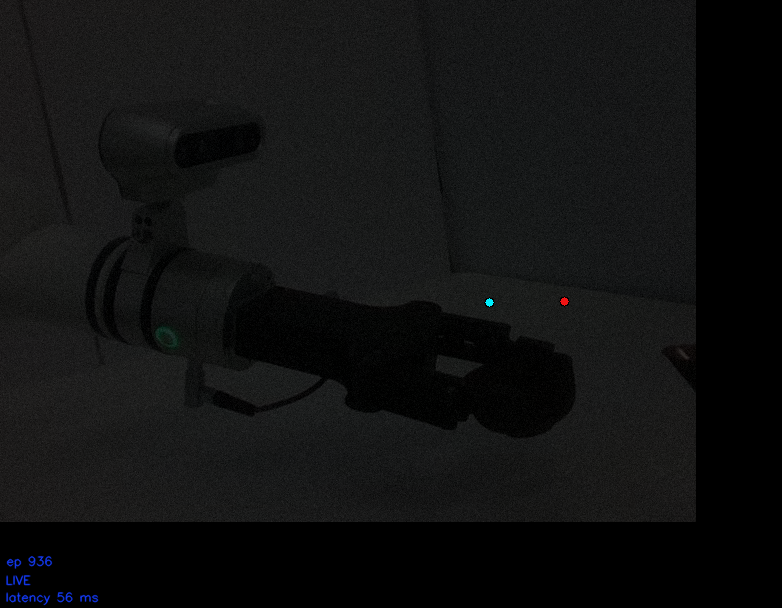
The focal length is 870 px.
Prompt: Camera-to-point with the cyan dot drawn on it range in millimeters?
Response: 834 millimetres.

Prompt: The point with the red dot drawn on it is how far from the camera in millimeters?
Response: 796 millimetres.

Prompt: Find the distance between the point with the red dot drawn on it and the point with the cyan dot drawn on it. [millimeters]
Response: 73 millimetres.

